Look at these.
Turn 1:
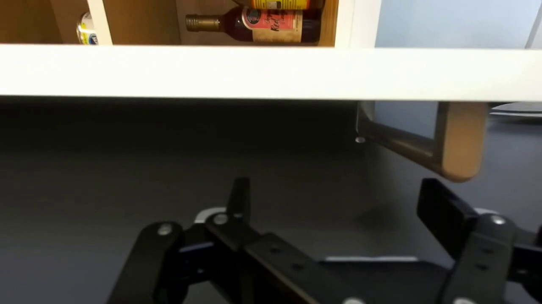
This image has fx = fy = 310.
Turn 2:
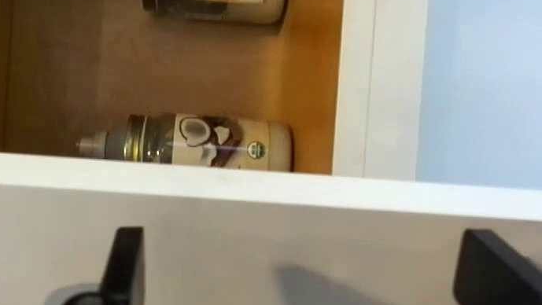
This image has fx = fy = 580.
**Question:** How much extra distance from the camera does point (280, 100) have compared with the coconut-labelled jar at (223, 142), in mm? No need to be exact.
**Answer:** 123 millimetres behind.

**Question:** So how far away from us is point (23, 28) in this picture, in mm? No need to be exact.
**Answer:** Point (23, 28) sits about 588 millimetres away.

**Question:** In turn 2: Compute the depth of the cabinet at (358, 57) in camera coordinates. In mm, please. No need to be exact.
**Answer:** I'd say 359 millimetres.

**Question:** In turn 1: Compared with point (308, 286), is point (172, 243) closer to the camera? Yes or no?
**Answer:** no

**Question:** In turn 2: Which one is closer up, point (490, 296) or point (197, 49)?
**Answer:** Point (490, 296), by the look of it.

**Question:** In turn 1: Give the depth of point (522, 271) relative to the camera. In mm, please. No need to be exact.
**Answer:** 113 millimetres or so.

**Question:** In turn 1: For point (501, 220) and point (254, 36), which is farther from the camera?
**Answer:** Point (254, 36) is further away.

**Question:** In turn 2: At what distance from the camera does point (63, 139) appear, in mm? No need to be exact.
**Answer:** About 587 millimetres.

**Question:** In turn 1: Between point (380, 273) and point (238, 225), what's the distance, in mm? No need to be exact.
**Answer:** About 50 millimetres, straight-line.

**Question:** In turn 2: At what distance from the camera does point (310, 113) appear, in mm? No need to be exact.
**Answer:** Depth: 437 millimetres.

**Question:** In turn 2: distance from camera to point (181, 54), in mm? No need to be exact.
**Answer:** Looks like 611 millimetres.

